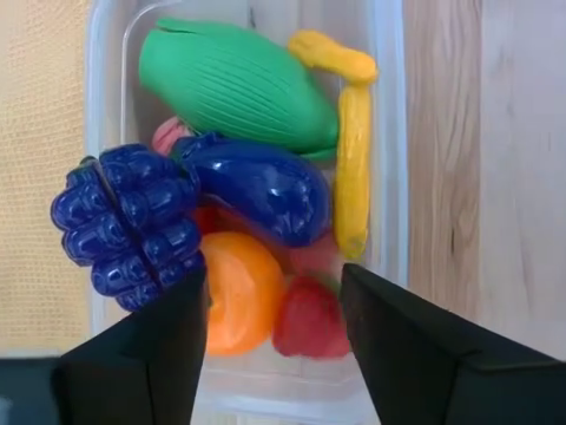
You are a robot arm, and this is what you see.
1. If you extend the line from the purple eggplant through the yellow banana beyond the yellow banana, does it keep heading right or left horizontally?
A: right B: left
A
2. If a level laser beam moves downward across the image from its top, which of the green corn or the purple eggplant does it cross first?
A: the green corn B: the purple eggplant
A
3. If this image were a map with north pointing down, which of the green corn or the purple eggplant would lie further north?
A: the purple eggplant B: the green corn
A
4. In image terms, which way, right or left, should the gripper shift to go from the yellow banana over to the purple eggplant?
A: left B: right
A
